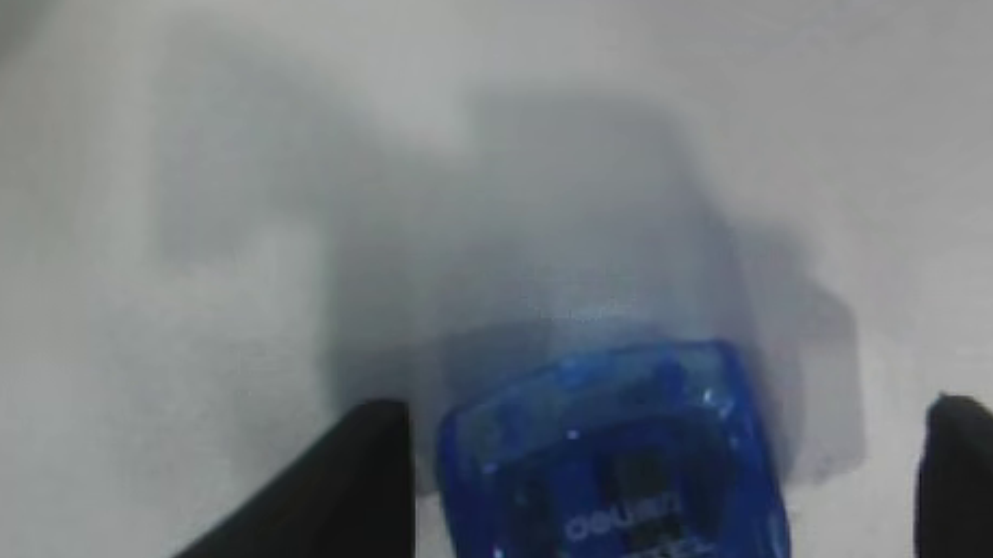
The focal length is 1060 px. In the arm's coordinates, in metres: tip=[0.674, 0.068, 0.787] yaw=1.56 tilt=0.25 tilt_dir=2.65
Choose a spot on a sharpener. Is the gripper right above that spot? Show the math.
Sharpener: at (613, 543)
Going straight down, the gripper lands at: (666, 473)
Error right in the image ≈ -0.007 m
Error up in the image ≈ -0.003 m
Image right, in the arm's axes = (cos(yaw), sin(yaw)) = (cos(1.56), sin(1.56)) = (0.011, 1.000)
Image up, in the arm's axes = (-sin(yaw), cos(yaw)) = (-1.000, 0.011)
Move = error right × image right + error up × image up = -0.007 × (0.011, 1.000) + (-0.003) × (-1.000, 0.011) = (0.003, -0.007) m
Goal = tip + move = (0.674, 0.068) + (0.003, -0.007) = (0.677, 0.061) m
Length of the move = √(0.003² + (-0.007)²) = 0.008 m
Lined up (within 0.02 m)? 0.008 < 0.02, so yes
